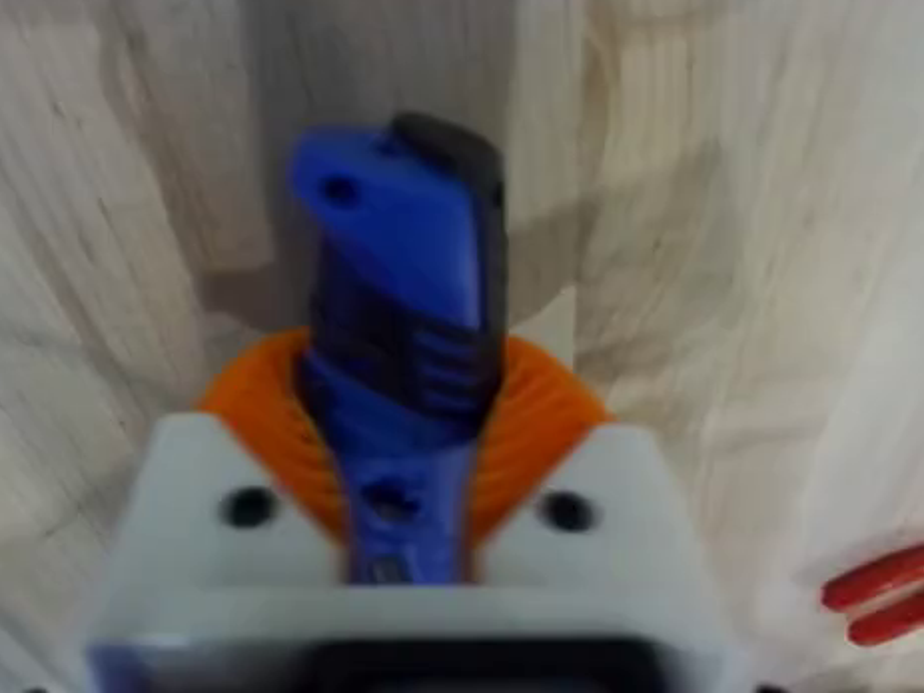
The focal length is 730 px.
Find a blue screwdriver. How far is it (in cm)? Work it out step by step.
Pixel: (402, 274)
Edge pixels: (301, 352), (502, 347)
Apparent size = √((502 - 301)² + (352 - 347)²) = 201 px
Physical size ≈ 4.9 cm
Depth = focal length × physical size / apparent size = 730 × 4.9 / 201 = 17.8 cm
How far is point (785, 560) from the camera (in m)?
0.329
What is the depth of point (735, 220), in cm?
20.2
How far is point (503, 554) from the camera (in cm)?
11.8
